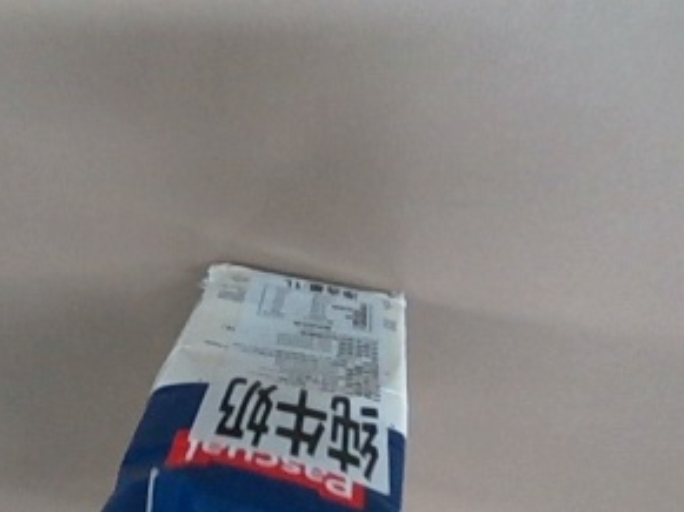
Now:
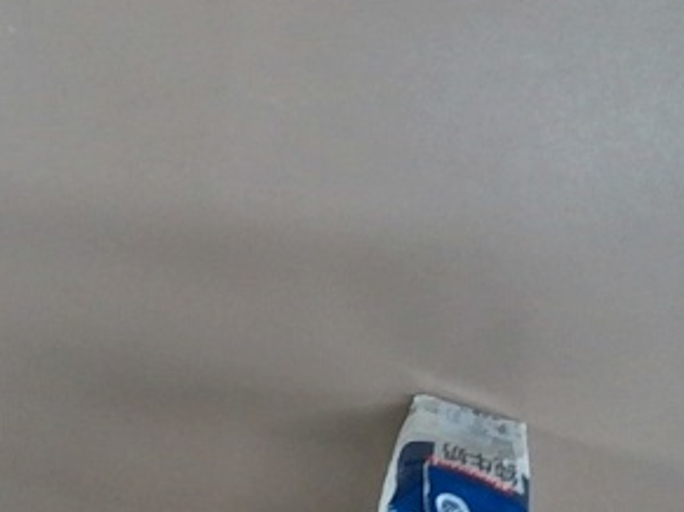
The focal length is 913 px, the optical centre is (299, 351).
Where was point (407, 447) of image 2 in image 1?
[155, 404]
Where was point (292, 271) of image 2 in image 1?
out of view
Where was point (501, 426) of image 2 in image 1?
[360, 309]
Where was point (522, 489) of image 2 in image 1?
[388, 473]
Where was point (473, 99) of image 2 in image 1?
out of view
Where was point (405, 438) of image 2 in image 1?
[171, 364]
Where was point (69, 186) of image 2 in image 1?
out of view
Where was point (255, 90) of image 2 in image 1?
out of view
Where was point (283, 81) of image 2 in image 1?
out of view
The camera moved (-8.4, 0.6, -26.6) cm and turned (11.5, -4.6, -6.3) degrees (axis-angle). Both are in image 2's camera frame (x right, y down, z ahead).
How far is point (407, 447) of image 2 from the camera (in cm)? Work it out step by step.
Match in image 1: (155, 404)
Lens distortion: small
With the camera's turn undone = (155, 404) rotated by (-11.5, 4.6, 6.3) degrees = (211, 578)
Disparity in x = 211 - 407 = -196 px
Pixels from centre = 211 - 299 = -88 px
Depth = (focal length · move right - pixels from centre · move ahead) / disparity = (913 · (-8.4) - (-88) · (-26.6)) / (-196) = (-7669.2 - 2340.8) / (-196) = -10010 / (-196) = 51.1 cm
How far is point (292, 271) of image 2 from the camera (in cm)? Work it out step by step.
Match in image 1: out of view, so can't triangulate
Depth ≈ 61.4 cm
